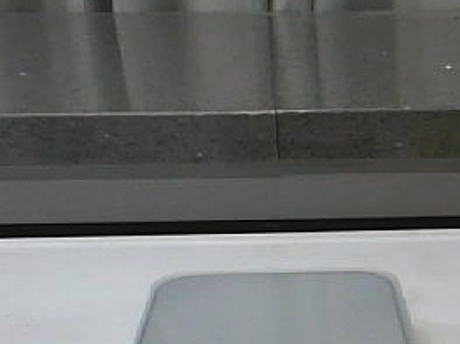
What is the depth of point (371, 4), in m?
1.219
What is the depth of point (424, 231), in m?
0.657
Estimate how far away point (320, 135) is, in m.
0.636
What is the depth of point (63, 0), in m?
1.286
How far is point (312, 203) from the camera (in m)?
0.675
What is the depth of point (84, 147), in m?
0.632
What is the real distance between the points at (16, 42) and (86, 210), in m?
0.700
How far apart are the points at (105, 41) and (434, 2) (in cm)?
47.5
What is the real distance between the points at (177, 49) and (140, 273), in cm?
75.8
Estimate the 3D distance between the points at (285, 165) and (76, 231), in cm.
16.9
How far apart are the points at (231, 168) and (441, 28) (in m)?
0.692
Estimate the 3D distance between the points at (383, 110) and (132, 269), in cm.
21.5
